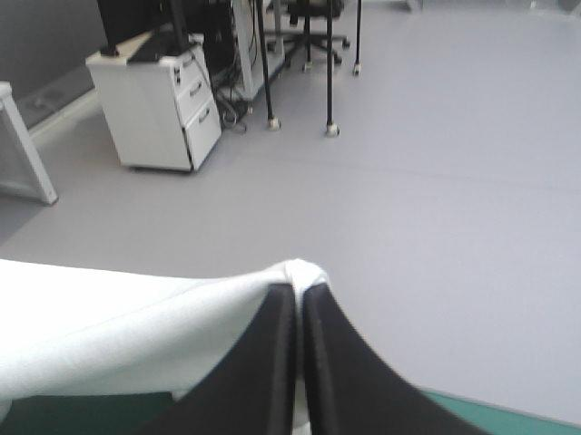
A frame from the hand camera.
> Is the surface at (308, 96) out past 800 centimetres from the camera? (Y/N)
N
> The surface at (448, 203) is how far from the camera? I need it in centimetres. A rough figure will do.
About 205 centimetres.
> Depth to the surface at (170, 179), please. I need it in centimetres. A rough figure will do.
Estimated at 234 centimetres.
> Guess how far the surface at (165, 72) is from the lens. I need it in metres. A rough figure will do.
That's 2.02 metres.
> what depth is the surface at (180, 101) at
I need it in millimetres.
2137 millimetres.
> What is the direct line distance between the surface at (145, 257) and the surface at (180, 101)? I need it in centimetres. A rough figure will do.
About 77 centimetres.
